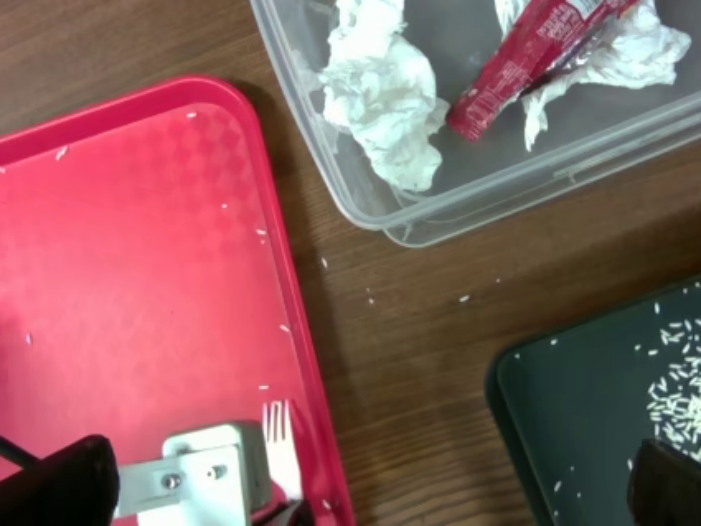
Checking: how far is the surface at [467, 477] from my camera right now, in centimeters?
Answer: 32 centimeters
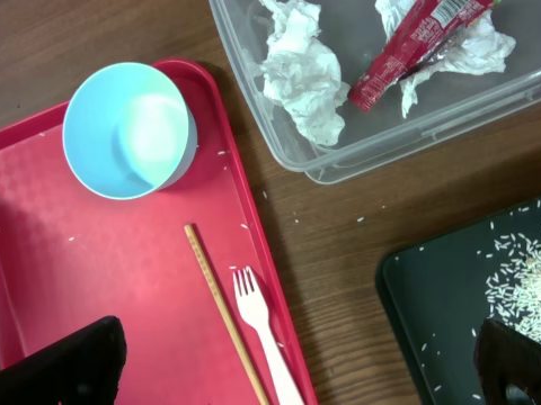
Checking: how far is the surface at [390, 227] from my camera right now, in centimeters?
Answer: 32 centimeters
